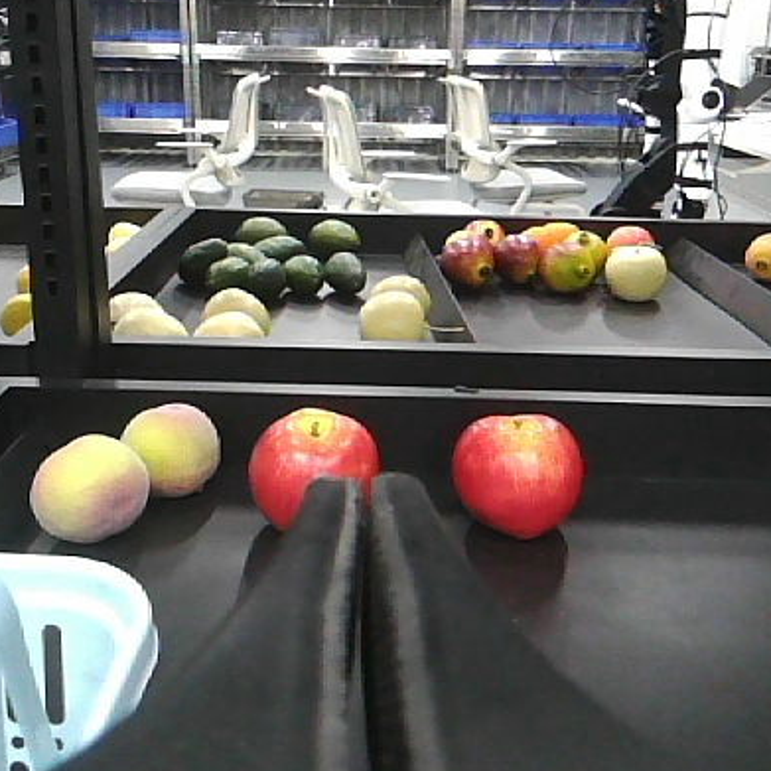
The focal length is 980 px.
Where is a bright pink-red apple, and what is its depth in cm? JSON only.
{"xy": [517, 462], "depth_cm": 70.2}
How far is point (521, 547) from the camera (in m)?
0.719
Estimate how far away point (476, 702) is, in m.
0.072
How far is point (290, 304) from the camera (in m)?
1.313
